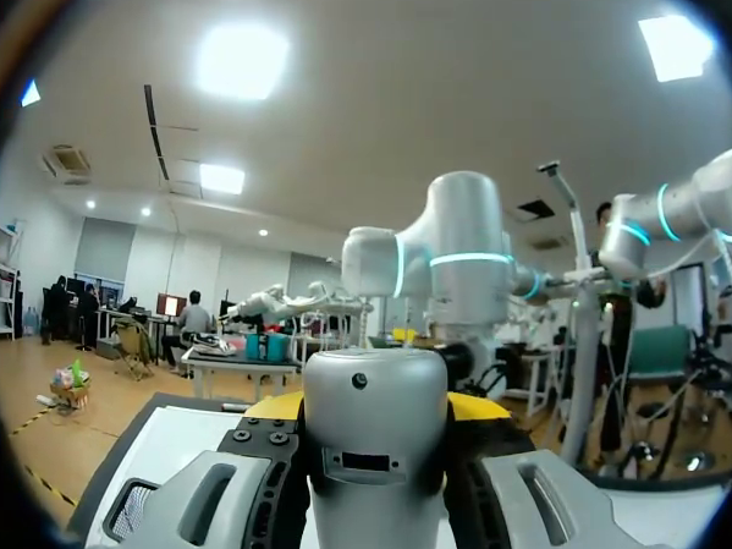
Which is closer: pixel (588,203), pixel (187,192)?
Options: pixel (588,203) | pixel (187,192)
pixel (588,203)
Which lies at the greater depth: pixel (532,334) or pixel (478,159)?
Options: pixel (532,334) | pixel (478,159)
pixel (532,334)
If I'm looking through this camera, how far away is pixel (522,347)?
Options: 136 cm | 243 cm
243 cm
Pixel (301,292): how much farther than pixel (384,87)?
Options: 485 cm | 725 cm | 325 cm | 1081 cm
325 cm
